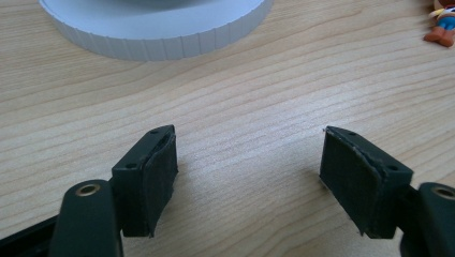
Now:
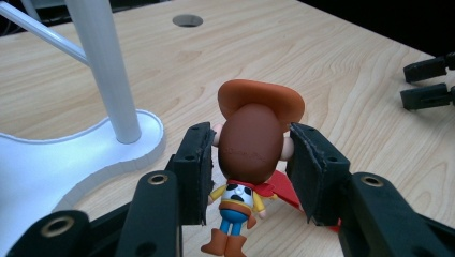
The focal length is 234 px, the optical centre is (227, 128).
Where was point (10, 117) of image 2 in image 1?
out of view
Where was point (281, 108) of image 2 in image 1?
moved
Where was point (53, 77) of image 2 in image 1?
out of view
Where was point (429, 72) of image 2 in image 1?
out of view
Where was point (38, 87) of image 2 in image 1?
out of view
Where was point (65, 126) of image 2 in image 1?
out of view
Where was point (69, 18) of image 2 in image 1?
out of view
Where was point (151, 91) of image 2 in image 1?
out of view
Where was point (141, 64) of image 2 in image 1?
out of view
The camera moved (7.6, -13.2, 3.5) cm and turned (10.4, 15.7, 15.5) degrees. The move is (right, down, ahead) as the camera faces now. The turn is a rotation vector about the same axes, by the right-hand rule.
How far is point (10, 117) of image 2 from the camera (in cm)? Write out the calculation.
Same point in image 1: out of view, so can't triangulate
Depth: about 21.4 cm
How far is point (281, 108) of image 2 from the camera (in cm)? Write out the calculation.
Same point in image 1: it moved, so can't triangulate
Depth: about 10.2 cm
